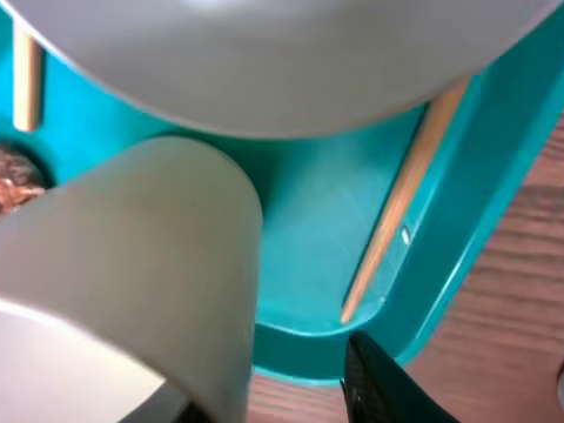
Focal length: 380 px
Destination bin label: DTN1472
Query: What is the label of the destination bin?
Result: DTN1472
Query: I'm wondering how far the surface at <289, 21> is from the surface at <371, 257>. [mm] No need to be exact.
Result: 82
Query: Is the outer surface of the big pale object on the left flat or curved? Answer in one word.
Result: Curved
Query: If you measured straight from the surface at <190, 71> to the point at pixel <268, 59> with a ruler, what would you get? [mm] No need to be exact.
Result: 19
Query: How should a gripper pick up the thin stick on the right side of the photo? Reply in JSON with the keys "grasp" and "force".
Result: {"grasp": "pinch across its narrow width near the middle", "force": "gentle"}
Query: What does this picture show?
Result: A close-up from above of pale, smooth, curved objects over a teal tray holding thin tan sticks, with black gripper fingers at the bottom edge and a brown wood-look surface around it.
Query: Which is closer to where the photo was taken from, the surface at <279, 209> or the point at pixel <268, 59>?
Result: point at pixel <268, 59>
